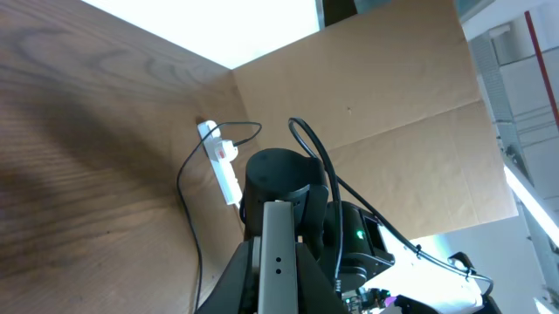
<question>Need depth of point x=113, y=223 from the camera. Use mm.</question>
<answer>362</answer>
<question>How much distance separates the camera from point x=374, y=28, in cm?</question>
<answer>93.9</answer>
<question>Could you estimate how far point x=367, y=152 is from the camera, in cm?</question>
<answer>100.5</answer>
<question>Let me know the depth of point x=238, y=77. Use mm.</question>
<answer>1073</answer>
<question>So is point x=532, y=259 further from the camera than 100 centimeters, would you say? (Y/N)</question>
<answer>Y</answer>
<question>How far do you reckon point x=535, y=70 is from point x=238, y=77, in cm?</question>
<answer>301.5</answer>
